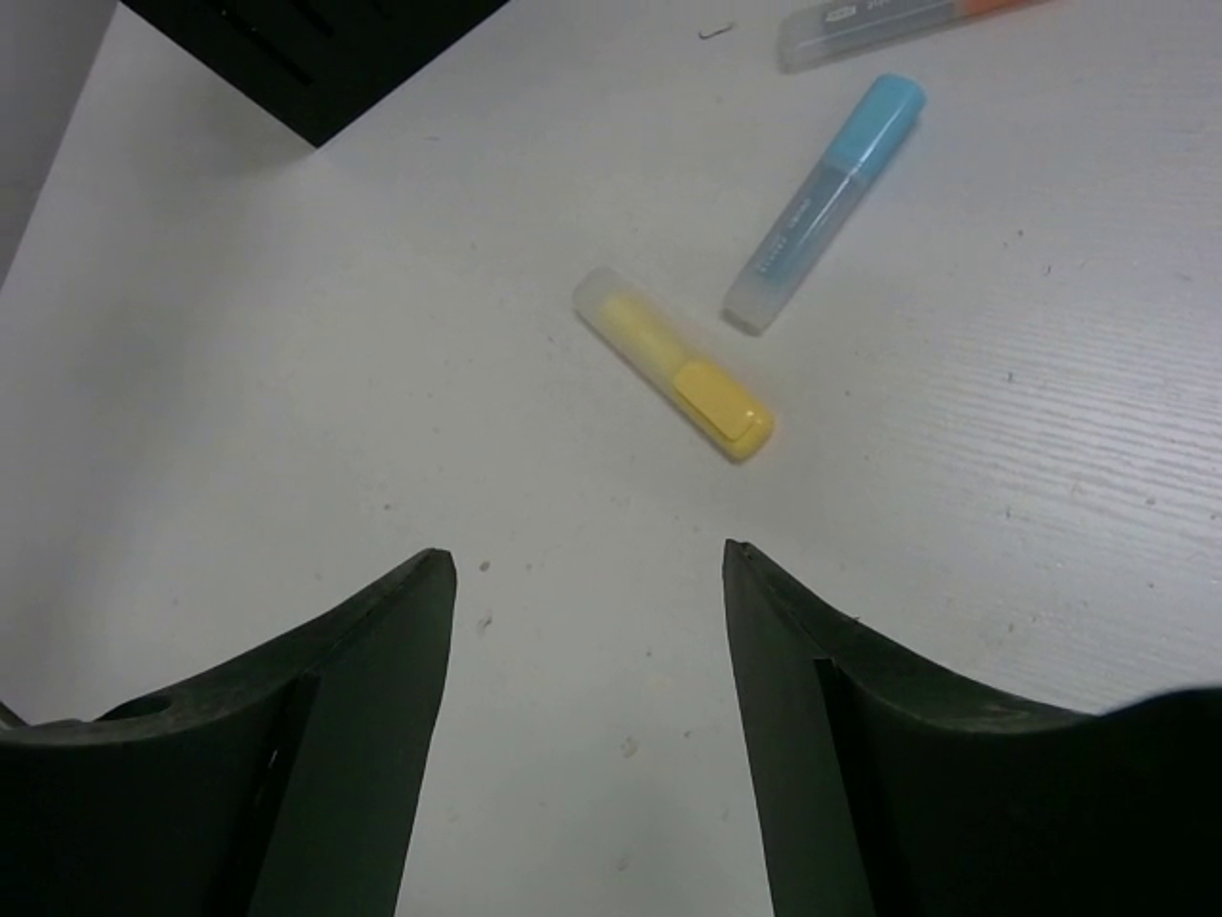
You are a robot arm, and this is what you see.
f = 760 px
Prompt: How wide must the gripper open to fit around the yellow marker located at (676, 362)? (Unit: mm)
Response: 23

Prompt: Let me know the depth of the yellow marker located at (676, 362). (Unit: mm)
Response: 331

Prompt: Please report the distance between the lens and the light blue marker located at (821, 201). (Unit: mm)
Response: 316

